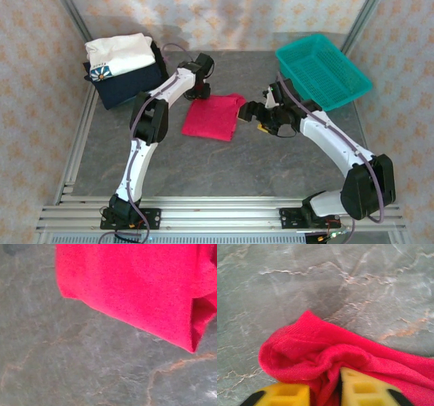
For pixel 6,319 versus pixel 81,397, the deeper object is pixel 6,319.
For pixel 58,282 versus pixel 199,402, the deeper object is pixel 58,282.
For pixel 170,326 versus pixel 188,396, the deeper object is pixel 188,396.
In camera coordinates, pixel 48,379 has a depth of 46.3 centimeters.
